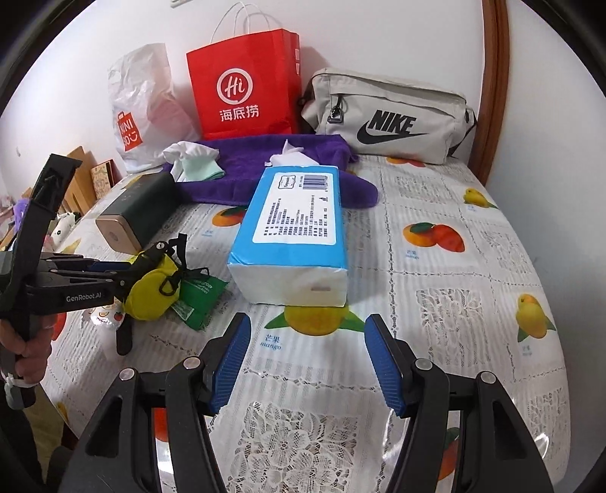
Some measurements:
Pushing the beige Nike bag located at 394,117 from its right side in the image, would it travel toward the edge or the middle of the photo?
The middle
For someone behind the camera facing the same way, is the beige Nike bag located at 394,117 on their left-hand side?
No
